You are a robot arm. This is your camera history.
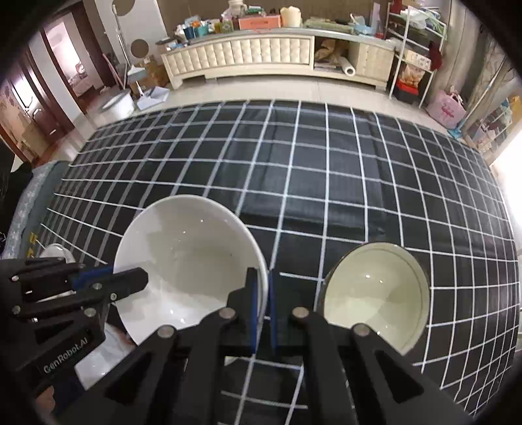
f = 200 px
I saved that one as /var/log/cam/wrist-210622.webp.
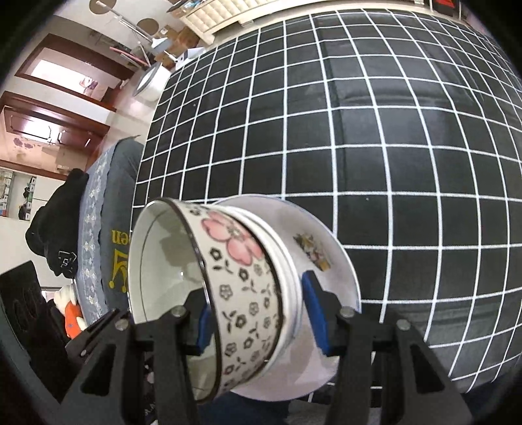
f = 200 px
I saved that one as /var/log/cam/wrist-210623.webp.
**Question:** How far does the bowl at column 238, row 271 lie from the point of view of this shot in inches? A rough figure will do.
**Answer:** 3 inches.

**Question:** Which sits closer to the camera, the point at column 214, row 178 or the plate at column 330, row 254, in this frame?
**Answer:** The plate at column 330, row 254.

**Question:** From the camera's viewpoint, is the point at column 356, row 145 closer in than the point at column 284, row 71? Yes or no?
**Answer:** Yes.

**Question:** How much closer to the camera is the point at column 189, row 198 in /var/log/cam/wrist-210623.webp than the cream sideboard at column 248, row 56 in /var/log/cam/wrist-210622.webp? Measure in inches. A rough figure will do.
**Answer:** 31 inches.

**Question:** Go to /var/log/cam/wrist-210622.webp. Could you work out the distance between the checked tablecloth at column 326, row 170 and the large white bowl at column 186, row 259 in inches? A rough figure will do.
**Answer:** 8 inches.

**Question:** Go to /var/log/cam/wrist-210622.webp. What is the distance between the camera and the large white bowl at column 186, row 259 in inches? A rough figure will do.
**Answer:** 6 inches.

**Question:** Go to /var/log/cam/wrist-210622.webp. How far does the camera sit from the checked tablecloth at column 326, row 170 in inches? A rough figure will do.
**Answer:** 10 inches.

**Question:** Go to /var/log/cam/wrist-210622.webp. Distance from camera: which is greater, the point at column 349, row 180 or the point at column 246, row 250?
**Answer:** The point at column 349, row 180.

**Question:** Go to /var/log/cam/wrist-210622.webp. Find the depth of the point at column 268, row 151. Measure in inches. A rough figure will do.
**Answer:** 11 inches.

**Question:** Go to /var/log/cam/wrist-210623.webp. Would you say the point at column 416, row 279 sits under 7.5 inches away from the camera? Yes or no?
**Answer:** Yes.

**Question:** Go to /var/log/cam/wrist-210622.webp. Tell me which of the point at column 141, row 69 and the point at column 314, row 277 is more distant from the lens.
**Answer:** The point at column 141, row 69.

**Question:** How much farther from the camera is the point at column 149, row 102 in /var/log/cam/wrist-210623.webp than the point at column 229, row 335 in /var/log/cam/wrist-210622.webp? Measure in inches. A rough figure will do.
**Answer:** 50 inches.

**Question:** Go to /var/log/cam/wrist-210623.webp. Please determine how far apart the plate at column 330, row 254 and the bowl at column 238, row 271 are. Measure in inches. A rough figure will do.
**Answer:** 3 inches.

